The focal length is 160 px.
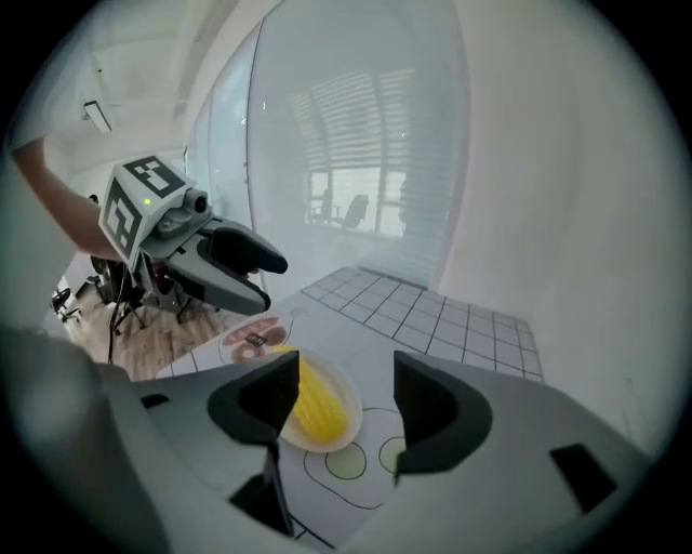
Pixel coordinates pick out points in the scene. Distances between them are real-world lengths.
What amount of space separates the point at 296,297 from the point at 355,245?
0.885ft

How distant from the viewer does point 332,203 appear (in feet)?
1.801

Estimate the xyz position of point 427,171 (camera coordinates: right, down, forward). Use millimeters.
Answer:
(205, -257, 345)

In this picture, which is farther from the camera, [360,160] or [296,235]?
[296,235]

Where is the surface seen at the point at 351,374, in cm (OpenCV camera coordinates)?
(0.9, 15.6, 22.6)

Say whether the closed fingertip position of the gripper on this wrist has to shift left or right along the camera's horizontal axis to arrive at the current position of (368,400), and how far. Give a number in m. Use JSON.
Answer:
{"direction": "right", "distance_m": 0.037}

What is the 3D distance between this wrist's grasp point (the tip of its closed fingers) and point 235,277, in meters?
0.102

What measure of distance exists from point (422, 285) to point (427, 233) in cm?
15.6

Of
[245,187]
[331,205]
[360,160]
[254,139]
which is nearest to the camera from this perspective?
[360,160]

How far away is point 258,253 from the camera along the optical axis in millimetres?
183

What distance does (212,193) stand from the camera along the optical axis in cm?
128.2

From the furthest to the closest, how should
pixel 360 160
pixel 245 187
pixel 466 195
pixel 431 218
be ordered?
1. pixel 245 187
2. pixel 360 160
3. pixel 431 218
4. pixel 466 195

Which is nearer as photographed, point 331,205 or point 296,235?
point 331,205

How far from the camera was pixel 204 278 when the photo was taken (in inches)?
4.15

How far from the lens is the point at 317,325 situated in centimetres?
32.4

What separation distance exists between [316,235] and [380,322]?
455mm

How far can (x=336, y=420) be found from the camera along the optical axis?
6.09 inches

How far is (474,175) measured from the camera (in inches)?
10.83

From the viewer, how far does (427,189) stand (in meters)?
0.364

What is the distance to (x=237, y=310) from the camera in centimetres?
12.1

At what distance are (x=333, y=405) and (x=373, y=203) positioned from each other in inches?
19.16

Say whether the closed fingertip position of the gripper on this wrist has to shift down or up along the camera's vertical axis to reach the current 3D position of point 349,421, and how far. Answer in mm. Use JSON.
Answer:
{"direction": "down", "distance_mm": 124}

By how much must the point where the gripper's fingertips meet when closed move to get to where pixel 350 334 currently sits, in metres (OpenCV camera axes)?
(0.016, 0.065, 0.194)

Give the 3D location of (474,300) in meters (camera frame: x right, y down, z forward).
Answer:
(0.340, 0.071, 0.364)

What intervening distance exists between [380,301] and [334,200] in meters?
0.375

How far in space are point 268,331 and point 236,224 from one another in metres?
0.211

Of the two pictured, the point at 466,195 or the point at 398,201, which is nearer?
the point at 466,195
